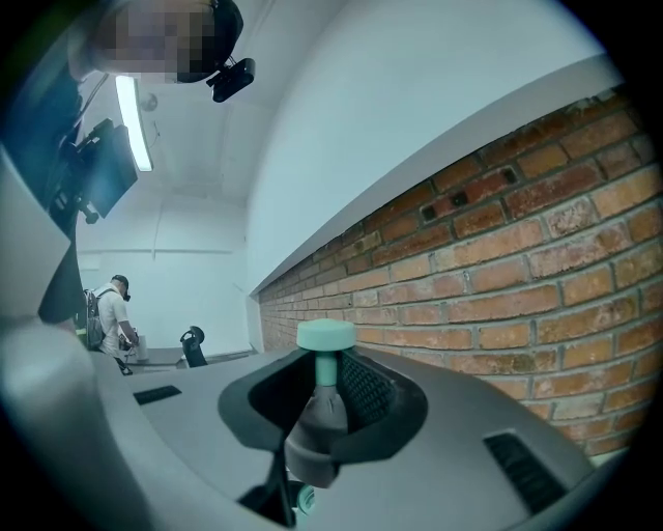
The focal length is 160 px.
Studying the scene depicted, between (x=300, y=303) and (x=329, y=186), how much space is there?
2.266ft

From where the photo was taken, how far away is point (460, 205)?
0.860 ft

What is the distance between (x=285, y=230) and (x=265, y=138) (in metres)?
1.65

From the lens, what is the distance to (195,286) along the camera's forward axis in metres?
1.79

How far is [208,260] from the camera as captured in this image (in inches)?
77.98

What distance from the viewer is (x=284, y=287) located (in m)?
1.18

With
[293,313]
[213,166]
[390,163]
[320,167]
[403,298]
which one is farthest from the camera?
[213,166]

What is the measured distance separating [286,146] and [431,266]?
98.6 cm

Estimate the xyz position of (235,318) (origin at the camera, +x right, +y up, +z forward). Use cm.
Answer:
(-131.7, -70.0, 200.4)

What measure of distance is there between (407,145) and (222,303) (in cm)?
249.3

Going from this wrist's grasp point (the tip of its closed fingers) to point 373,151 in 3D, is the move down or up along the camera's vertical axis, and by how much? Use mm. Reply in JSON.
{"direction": "up", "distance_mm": 306}

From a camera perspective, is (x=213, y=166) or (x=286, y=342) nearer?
(x=286, y=342)

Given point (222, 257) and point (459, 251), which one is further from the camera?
point (222, 257)

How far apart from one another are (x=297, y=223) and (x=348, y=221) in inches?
9.36

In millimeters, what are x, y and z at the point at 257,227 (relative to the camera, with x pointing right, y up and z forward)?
(-686, 415, 1426)

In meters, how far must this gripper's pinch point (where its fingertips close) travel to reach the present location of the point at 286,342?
1.23

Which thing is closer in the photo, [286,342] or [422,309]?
[422,309]

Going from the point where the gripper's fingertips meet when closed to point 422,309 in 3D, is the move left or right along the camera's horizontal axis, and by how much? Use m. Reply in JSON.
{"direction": "right", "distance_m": 0.238}

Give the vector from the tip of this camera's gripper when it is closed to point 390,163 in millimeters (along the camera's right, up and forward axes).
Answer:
(125, 255, 145)

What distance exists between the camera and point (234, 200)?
7.933ft

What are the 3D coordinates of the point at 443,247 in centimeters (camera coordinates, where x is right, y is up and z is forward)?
(26.0, 5.1, 30.1)

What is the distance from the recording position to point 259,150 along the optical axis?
1.64 metres

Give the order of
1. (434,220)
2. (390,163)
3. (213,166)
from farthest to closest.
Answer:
(213,166)
(434,220)
(390,163)

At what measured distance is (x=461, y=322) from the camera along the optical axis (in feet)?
0.87

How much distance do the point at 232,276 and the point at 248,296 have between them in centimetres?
38.6

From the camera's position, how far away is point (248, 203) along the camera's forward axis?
2.26 meters

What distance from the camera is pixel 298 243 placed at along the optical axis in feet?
1.94
